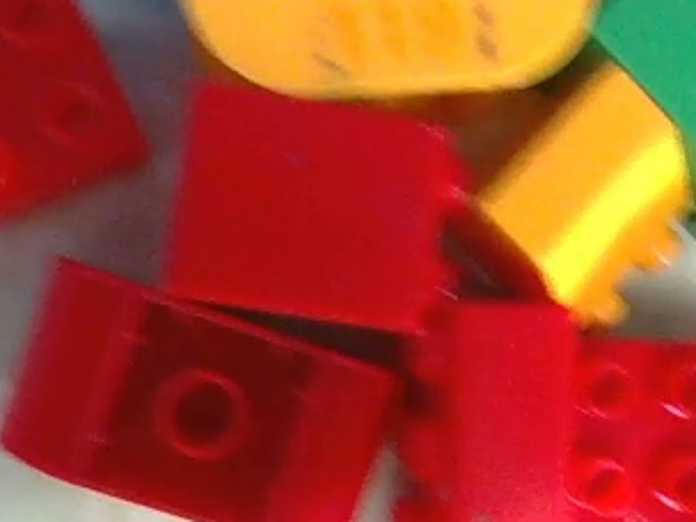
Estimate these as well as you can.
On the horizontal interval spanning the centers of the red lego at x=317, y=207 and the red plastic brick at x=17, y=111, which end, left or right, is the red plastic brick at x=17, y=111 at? left
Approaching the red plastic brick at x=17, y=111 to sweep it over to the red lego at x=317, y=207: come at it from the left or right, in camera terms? left
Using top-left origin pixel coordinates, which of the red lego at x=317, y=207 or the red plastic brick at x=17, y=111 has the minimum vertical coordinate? the red plastic brick
